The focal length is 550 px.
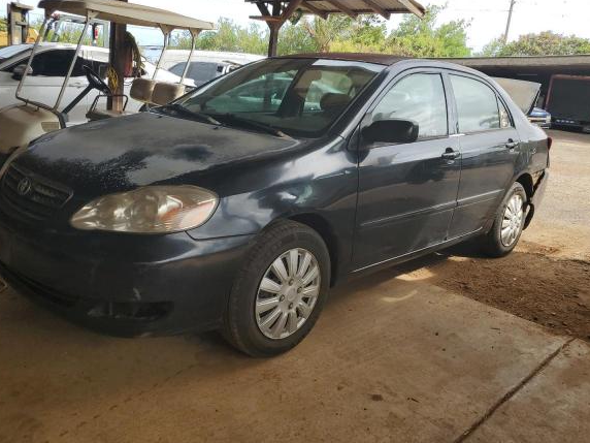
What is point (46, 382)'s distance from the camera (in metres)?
2.53

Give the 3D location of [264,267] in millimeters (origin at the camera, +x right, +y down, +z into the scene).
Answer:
(-147, 223, 2652)

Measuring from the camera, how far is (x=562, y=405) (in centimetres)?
276

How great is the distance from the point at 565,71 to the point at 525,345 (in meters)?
25.3

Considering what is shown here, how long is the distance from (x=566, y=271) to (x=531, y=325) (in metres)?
1.36

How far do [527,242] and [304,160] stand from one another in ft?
11.8

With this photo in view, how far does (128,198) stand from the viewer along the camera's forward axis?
7.93 ft

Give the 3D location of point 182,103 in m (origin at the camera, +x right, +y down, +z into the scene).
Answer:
(-0.80, -0.83, 3.86)

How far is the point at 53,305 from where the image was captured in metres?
2.49

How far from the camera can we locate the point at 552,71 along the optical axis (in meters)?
25.3

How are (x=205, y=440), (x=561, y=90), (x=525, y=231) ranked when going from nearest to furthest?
(x=205, y=440), (x=525, y=231), (x=561, y=90)

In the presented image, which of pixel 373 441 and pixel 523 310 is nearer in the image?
pixel 373 441

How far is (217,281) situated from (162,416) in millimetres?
623

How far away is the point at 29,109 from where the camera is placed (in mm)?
5190

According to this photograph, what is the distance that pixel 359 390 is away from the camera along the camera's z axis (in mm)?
2705

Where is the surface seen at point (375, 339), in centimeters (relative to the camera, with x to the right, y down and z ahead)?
(47, 69, 325)

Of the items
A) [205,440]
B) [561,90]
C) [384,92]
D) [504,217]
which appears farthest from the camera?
[561,90]

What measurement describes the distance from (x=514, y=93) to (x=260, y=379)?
8.00 metres

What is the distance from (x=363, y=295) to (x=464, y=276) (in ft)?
3.46

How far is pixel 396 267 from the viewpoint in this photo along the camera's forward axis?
4.47 m

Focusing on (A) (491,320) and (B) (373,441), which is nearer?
(B) (373,441)

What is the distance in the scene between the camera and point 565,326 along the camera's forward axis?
366 centimetres

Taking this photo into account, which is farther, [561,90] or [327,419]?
[561,90]
